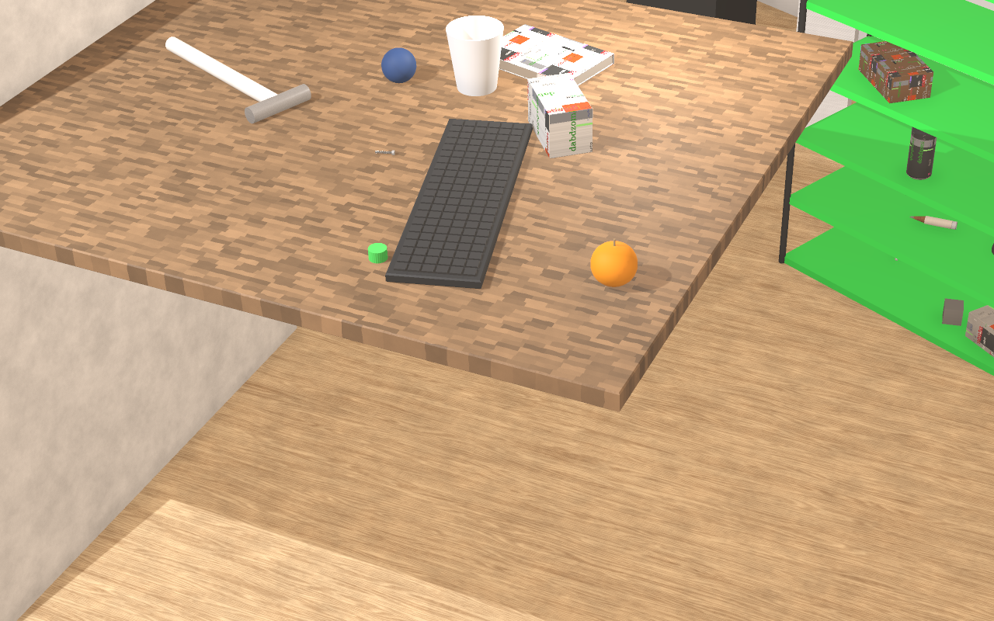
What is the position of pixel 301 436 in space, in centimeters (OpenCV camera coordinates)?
(-40.2, 26.0, 346.0)

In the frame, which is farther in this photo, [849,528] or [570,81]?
[849,528]

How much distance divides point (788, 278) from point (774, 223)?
0.239m

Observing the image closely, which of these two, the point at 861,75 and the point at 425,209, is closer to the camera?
the point at 425,209

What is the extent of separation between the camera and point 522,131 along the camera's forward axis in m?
2.540

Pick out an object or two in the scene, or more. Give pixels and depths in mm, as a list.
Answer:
- cup (475, 53): 2617 mm
- book (550, 55): 2741 mm

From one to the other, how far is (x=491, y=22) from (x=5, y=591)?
1.337 m

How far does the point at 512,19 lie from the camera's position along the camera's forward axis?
2.898 meters

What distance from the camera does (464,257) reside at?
2.261 m

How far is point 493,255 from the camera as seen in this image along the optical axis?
2294 millimetres

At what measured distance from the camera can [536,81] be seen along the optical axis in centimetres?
254.8

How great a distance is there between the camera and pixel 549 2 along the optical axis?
295.0cm

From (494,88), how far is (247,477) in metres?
1.087

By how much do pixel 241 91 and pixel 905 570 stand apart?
148.5cm

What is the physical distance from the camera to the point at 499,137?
8.294ft

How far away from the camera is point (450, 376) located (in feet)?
11.857

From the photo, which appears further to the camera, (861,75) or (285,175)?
(861,75)

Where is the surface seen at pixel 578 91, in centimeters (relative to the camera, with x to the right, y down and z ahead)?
(12.2, -32.8, 251.8)
